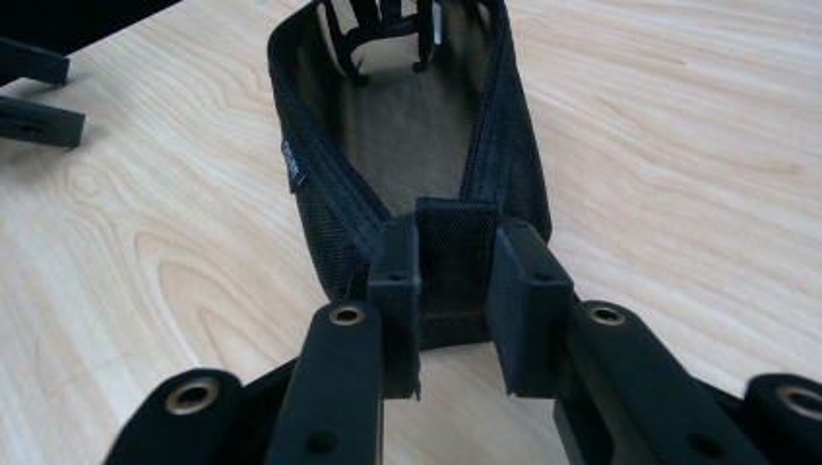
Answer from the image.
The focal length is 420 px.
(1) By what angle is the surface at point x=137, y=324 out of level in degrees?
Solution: approximately 0 degrees
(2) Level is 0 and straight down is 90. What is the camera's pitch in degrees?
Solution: approximately 52 degrees
